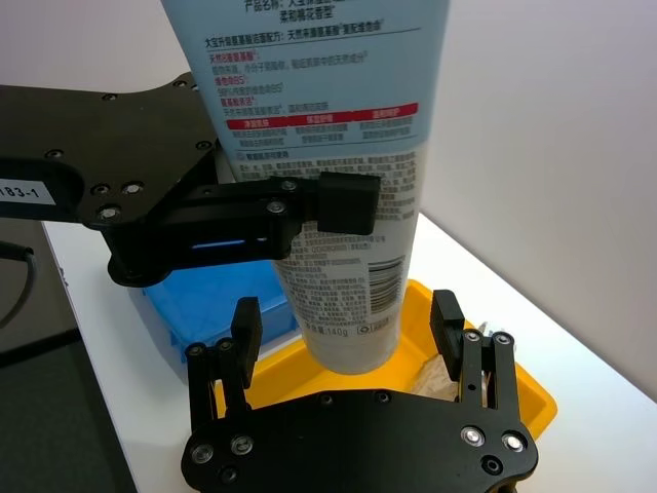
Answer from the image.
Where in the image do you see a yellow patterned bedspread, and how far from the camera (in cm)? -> I can't tell, because I don't see any yellow patterned bedspread.
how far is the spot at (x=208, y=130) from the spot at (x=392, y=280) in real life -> 8.1 cm
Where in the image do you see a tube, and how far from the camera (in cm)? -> (x=339, y=154), 11.0 cm
